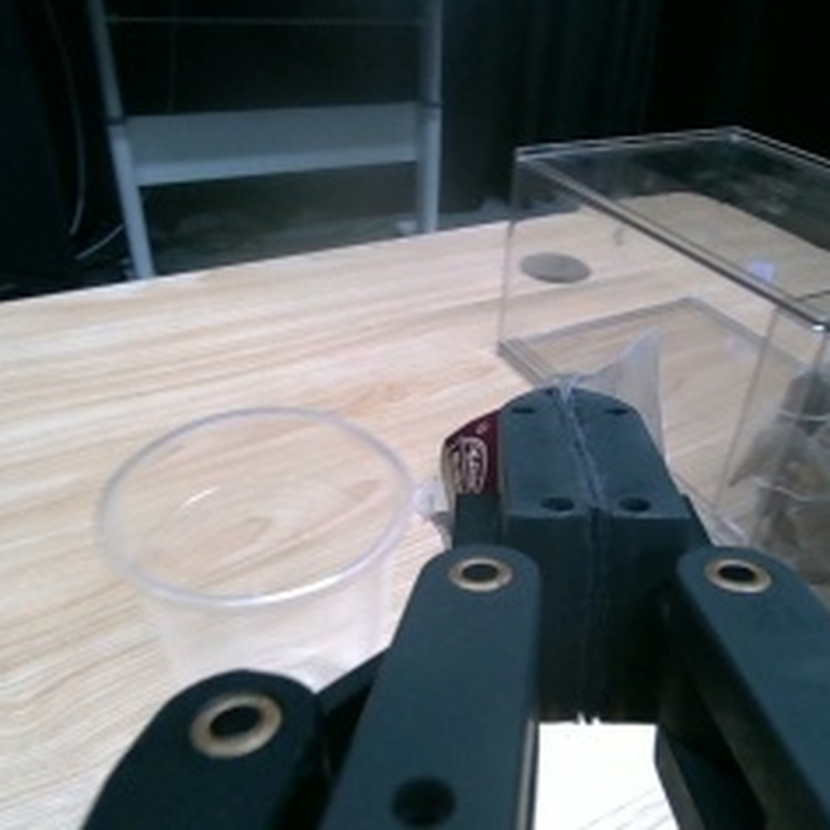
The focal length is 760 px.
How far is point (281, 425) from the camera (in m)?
0.206
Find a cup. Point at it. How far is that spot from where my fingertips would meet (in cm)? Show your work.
Where the fingertips would meet: at (551, 460), depth ≈ 11.4 cm
Cup: at (253, 520), depth ≈ 21.7 cm
Forward = object depth - fingertip depth = 21.7 - 11.4 = 10.3 cm
Right of the fingertips ≈ -7.6 cm
Down from the fingertips ≈ 2.4 cm
Distance = √(forward² + right² + down²) = √(10.3² + (-7.6)² + 2.4²) = 13.0 cm
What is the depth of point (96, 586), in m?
0.268
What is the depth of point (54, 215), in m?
1.358
